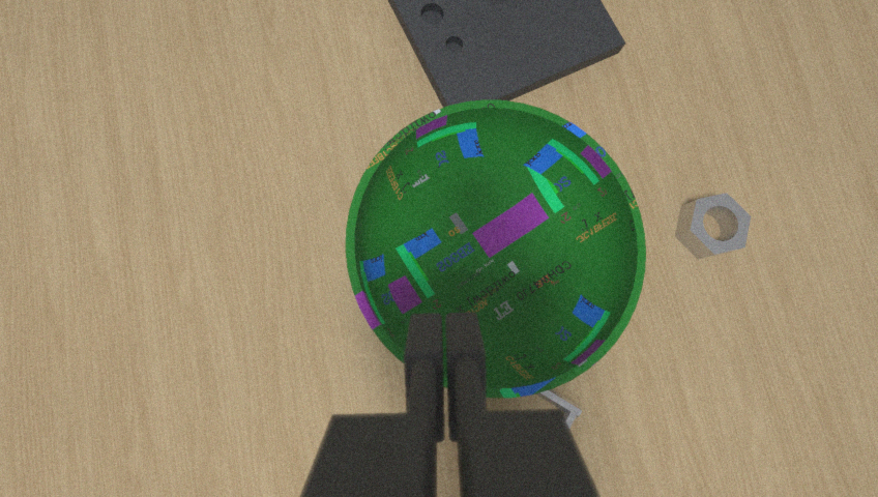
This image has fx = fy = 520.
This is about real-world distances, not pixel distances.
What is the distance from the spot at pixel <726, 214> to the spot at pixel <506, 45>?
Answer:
19.2 cm
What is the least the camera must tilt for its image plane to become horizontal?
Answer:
11°
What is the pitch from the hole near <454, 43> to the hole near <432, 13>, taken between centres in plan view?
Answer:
2.8 cm
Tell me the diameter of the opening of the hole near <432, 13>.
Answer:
1.6 cm
